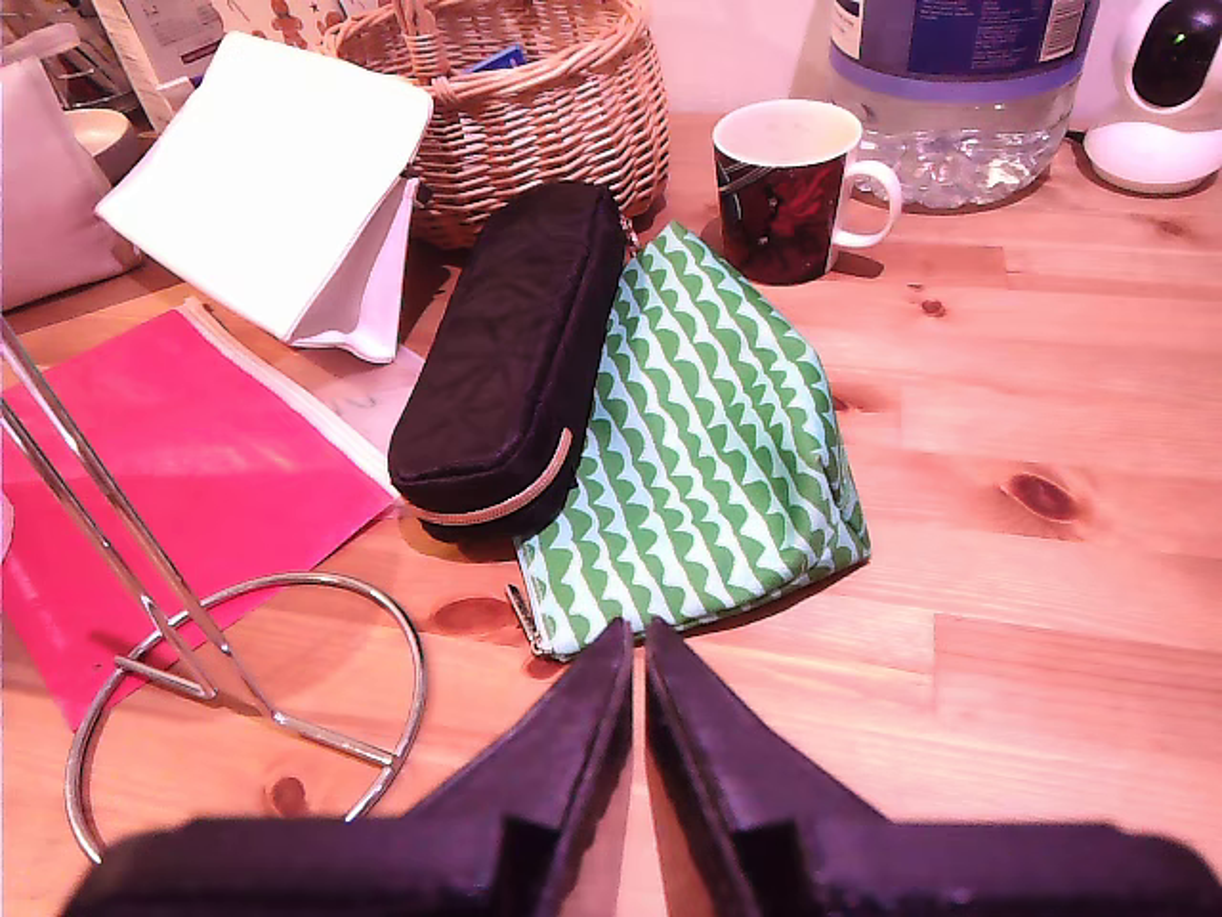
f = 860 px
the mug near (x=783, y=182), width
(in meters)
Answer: Roughly 0.096 m.
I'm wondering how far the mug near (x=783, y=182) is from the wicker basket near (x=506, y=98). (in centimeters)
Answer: About 15.8 cm, straight-line.
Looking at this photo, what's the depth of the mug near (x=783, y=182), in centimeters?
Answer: Roughly 46.3 cm from the viewpoint.
